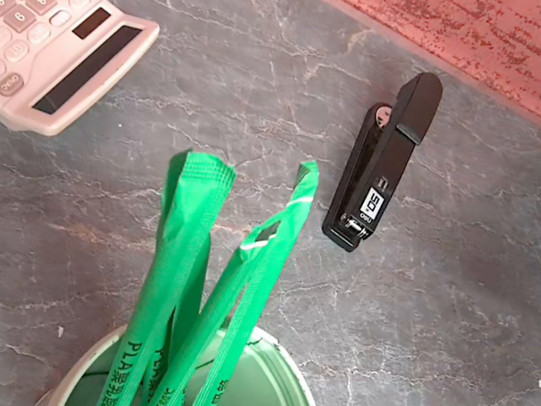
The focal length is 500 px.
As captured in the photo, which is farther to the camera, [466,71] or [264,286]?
[466,71]

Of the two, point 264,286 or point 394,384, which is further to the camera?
point 394,384

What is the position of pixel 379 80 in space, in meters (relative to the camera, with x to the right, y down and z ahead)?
(0.097, -0.104, 0.533)

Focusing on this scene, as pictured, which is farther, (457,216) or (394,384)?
(457,216)

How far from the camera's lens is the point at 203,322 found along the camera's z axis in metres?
0.149

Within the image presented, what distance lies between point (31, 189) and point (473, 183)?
41.9 cm

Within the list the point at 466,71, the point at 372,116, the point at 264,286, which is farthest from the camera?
the point at 466,71

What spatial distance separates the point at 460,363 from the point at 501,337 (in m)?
0.060

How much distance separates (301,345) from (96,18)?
0.264 m

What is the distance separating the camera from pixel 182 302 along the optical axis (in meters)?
0.151

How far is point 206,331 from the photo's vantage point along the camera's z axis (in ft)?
0.493

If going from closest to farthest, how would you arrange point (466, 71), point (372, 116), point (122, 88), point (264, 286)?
1. point (264, 286)
2. point (122, 88)
3. point (372, 116)
4. point (466, 71)

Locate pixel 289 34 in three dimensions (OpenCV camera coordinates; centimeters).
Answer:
(1.1, -13.8, 49.4)

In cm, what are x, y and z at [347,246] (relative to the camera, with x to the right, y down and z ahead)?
(5.9, 3.7, 42.6)

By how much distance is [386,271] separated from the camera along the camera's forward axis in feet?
1.455

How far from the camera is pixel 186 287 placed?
0.481 ft

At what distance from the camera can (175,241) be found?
133 millimetres

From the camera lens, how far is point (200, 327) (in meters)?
0.150

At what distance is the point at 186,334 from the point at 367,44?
441mm

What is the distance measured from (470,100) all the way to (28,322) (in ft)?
1.623

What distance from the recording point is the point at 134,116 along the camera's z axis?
14.81 inches

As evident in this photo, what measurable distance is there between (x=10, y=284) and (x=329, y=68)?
341mm

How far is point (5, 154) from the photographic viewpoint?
1.030 ft
